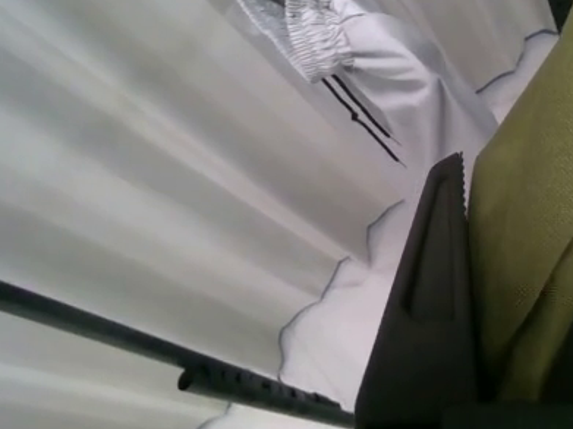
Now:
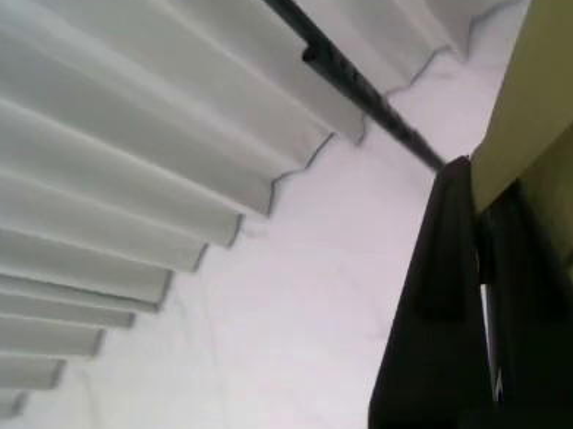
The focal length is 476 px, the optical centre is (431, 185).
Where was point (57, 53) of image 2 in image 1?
out of view
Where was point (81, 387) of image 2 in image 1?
out of view
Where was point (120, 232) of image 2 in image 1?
out of view
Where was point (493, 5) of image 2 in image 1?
[384, 209]
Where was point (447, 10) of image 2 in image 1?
[341, 227]
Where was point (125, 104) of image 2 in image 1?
[0, 409]
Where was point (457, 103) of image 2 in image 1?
[369, 309]
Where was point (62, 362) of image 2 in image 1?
out of view
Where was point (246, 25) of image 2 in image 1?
[140, 292]
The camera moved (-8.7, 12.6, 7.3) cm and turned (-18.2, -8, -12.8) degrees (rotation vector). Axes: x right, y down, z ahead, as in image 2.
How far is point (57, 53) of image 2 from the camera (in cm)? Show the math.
Same point in image 1: out of view, so can't triangulate
Depth by eye ≈ 100.4 cm
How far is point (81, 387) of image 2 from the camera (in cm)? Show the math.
Same point in image 1: out of view, so can't triangulate
Depth by eye ≈ 167.0 cm
